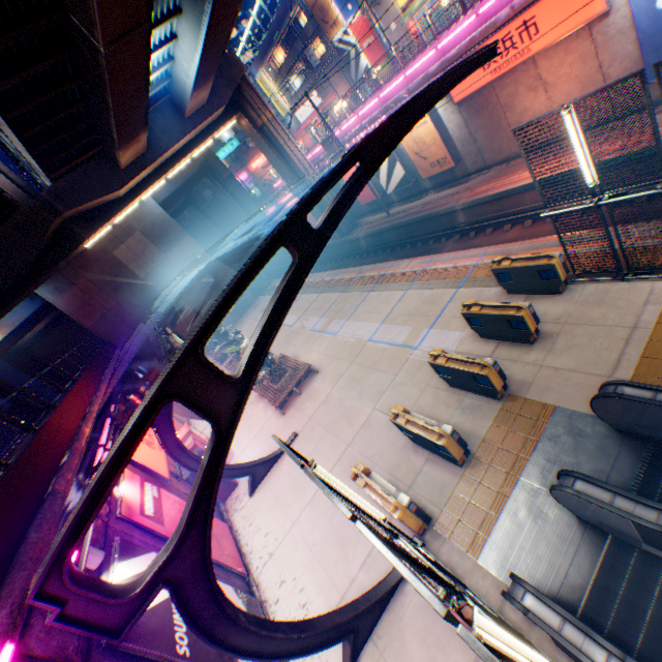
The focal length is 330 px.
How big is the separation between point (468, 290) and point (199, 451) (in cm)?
1297

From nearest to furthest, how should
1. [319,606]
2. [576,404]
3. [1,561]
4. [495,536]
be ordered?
[1,561], [495,536], [576,404], [319,606]

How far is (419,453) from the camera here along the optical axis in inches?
368

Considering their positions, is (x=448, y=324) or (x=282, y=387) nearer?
(x=448, y=324)

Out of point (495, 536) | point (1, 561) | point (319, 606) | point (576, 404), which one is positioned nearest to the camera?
point (1, 561)

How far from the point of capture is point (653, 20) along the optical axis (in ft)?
36.1

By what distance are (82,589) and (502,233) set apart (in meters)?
18.8

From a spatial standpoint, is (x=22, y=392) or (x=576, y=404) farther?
(x=22, y=392)

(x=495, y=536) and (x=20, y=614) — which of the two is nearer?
(x=20, y=614)

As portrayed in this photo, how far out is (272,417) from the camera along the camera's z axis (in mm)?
16141

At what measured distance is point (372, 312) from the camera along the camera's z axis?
16766mm

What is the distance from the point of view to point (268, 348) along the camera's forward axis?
5.36m

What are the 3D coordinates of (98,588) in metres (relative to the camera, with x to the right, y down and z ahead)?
(-3.17, 3.51, 4.52)

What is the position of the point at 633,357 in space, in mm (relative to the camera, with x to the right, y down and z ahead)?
(6798, 593, 7438)

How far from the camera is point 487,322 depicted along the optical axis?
9898 mm

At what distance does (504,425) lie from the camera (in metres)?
8.30

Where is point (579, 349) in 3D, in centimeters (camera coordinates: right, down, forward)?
(630, 46, 838)

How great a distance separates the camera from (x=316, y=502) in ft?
34.8

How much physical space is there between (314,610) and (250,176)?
198ft

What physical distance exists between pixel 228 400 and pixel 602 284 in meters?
10.3

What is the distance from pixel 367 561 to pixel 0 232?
2409cm

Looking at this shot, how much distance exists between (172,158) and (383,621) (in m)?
27.2

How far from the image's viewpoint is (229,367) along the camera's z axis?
2381 cm
